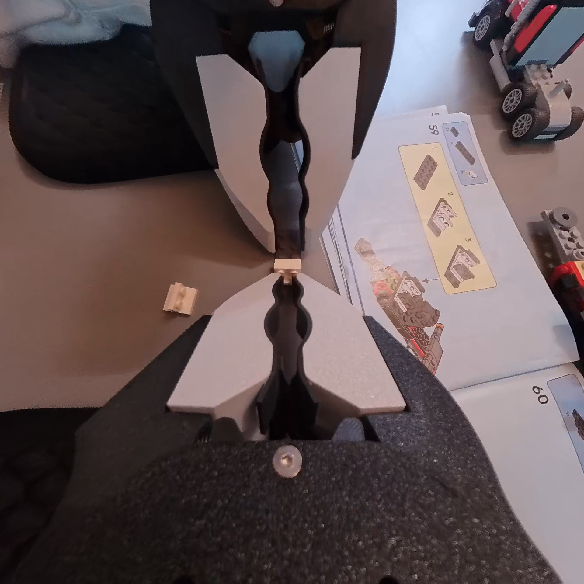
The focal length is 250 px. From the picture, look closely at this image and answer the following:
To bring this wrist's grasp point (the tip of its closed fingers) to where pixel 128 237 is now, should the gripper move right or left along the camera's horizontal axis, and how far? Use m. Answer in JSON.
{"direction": "left", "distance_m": 0.104}

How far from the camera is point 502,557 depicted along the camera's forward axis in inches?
1.55

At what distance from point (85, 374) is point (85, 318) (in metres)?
0.032

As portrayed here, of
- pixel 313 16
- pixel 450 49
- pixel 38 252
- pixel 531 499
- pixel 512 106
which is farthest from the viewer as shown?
pixel 450 49

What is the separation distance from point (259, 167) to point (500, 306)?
16.6cm

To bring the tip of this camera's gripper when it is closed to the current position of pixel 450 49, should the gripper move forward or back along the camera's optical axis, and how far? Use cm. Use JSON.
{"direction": "forward", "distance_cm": 7.0}

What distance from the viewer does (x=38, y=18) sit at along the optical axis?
0.156 meters

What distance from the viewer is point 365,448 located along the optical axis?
5.2 cm

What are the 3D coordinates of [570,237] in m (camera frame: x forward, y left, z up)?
(0.160, -0.182, 0.036)

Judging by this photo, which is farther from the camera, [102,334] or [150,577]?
[102,334]

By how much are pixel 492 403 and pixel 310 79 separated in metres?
0.191

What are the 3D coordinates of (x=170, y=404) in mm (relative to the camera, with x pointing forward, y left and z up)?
(64, 32, -29)

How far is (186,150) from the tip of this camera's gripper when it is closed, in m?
0.110

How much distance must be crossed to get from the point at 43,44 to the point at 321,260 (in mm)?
244

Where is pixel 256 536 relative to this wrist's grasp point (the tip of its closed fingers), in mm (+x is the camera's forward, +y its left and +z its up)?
(-104, 4, -49)

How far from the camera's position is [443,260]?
0.533ft

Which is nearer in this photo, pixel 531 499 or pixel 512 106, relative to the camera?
pixel 531 499

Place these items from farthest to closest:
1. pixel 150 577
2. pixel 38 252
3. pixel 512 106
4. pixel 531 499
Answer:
pixel 512 106
pixel 38 252
pixel 531 499
pixel 150 577

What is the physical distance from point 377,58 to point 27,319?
22.5cm

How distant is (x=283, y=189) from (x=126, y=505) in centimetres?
17.1

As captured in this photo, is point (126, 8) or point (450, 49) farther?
point (450, 49)

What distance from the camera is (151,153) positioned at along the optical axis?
15.9cm

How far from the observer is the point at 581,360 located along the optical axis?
148 millimetres

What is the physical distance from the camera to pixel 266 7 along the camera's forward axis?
0.090 m

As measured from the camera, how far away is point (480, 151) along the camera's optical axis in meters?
0.187

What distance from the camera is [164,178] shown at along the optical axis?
0.170 metres

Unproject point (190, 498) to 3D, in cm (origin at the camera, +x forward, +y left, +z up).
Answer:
(4.5, 1.8, -3.8)
